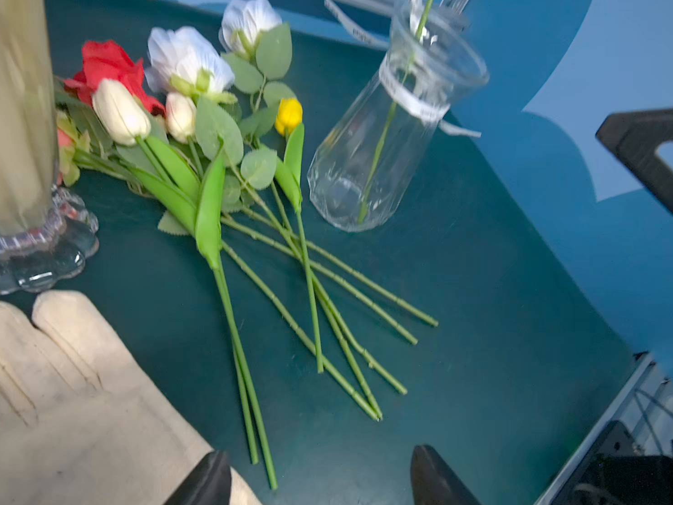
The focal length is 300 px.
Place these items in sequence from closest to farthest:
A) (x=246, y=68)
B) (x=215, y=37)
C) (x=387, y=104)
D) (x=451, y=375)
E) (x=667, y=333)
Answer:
1. (x=387, y=104)
2. (x=451, y=375)
3. (x=246, y=68)
4. (x=215, y=37)
5. (x=667, y=333)

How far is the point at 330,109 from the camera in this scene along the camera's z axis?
1.522 feet

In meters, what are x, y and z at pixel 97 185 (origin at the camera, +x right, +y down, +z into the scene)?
(-0.205, -0.053, 0.255)

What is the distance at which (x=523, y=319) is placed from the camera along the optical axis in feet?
1.410

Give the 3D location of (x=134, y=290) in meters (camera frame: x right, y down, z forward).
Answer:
(-0.158, 0.028, 0.228)

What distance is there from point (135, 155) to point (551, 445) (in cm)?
50.2

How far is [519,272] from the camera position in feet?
1.573

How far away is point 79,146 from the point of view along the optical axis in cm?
23.6

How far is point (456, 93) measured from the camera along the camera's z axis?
24.8cm

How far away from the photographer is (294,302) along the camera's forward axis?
0.284 m

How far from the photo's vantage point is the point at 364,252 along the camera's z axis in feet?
1.165

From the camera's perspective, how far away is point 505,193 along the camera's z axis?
0.587 m

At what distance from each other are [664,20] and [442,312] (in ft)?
1.591

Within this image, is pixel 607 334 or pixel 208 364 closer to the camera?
pixel 208 364

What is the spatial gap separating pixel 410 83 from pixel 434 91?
0.020 metres

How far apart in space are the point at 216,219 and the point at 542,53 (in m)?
0.619

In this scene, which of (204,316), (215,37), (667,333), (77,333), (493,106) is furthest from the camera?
(493,106)

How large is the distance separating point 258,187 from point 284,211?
0.039m

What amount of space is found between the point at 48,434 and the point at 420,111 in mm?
327

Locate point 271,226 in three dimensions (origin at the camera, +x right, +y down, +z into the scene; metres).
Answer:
(-0.068, -0.023, 0.315)

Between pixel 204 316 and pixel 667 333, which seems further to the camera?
pixel 667 333

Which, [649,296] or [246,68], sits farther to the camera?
[649,296]

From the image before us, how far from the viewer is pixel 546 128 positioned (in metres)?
0.566
